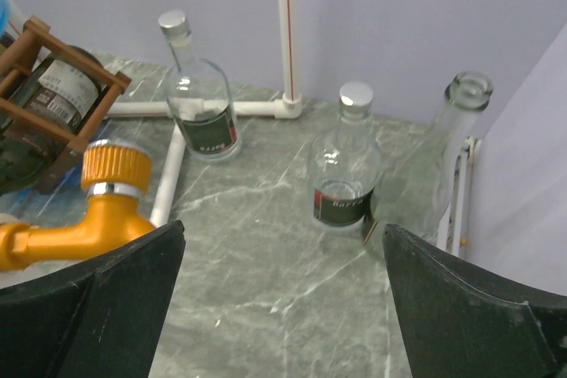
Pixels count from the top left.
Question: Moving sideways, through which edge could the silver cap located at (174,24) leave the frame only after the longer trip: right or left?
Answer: Right.

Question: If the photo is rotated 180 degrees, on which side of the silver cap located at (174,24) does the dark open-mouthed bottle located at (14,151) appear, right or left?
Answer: Right.

